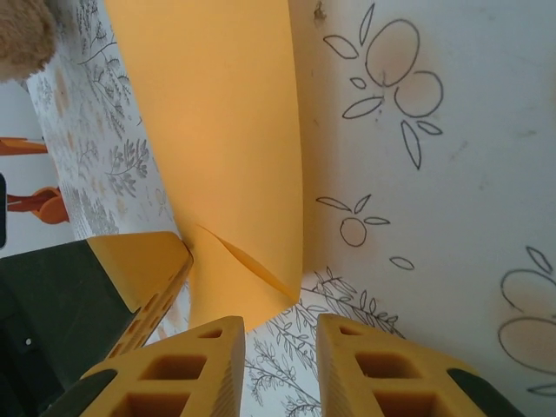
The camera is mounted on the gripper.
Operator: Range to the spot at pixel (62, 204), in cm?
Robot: 57.2
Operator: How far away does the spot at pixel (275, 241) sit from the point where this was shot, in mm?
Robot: 113
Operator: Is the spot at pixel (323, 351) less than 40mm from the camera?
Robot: No.
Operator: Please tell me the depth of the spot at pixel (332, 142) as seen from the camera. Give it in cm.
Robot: 8.6
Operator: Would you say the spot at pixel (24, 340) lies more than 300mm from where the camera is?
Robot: No.
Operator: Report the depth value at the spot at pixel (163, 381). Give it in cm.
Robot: 6.1
